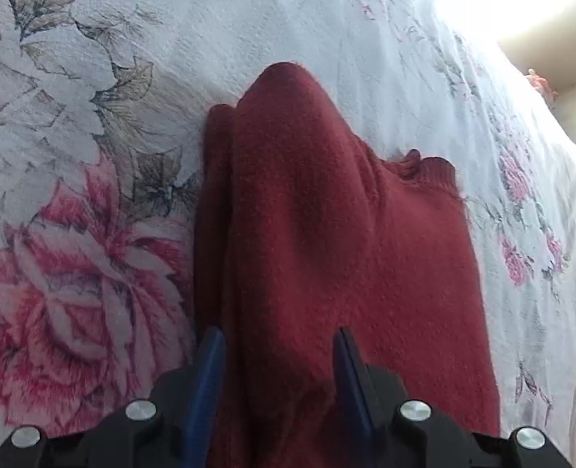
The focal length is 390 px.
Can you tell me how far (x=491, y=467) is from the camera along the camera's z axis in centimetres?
6.3

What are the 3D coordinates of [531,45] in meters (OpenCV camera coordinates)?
(1.188, -0.926, 1.468)

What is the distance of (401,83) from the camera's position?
47.5 cm

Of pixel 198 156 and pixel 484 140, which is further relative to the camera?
pixel 484 140

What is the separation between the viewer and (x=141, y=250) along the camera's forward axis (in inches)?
6.66

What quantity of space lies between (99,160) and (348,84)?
288 millimetres

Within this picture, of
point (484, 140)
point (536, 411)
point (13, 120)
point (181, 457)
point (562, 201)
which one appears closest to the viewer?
point (181, 457)

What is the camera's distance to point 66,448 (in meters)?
0.06

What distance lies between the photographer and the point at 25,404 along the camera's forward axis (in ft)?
0.35

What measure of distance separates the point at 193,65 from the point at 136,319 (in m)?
0.17

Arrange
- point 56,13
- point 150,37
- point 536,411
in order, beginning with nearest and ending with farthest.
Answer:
point 56,13
point 150,37
point 536,411

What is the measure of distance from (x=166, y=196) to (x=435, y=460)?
167mm

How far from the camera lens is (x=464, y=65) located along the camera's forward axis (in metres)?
0.72

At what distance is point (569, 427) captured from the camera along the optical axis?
1.755 feet

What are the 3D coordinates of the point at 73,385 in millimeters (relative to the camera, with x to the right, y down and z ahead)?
(-82, 58, 125)

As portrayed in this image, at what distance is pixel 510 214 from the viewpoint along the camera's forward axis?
0.60 meters

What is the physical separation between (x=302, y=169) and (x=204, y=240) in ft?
0.19

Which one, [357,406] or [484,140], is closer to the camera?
[357,406]

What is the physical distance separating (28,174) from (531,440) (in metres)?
0.19

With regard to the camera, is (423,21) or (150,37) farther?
(423,21)

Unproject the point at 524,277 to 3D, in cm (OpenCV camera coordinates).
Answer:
(38.0, 6.7, 54.2)

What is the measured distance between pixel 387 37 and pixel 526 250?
41.9cm

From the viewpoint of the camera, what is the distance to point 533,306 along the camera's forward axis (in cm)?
52.5
